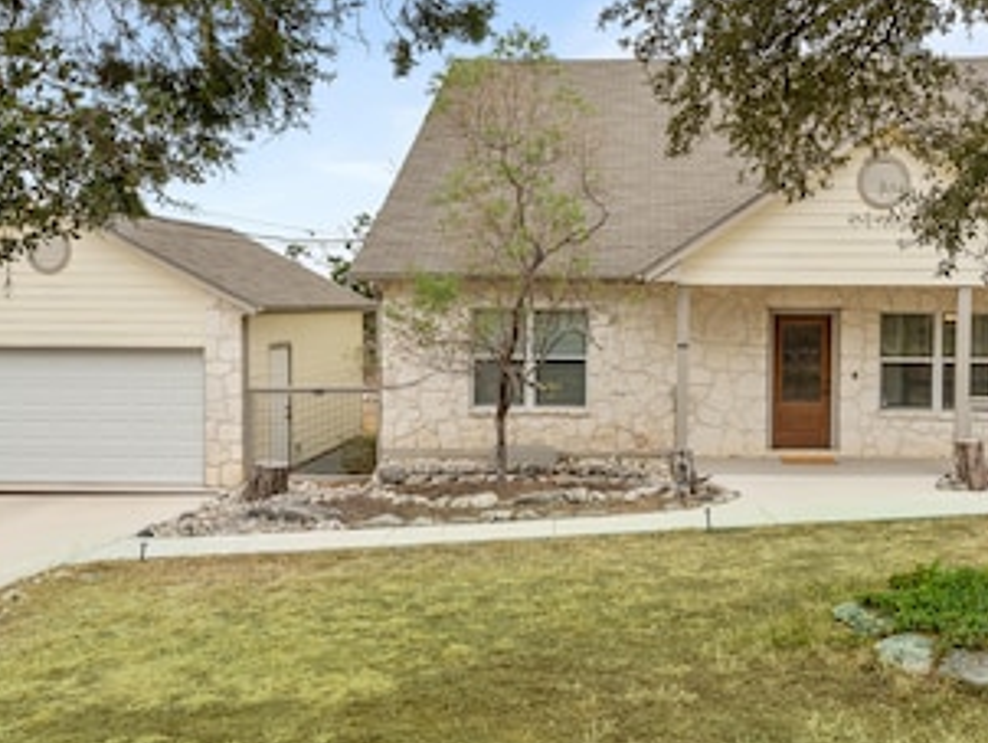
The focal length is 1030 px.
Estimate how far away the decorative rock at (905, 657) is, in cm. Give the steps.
Opposite edges: (873, 651), (938, 656)
True size ≈ 36.9 cm
Size in pixels = √((938 - 873)² + (656 - 651)²) = 65 px
Depth = focal length × true size / size in pixels = 1030 × 36.9 / 65 = 584.7 cm
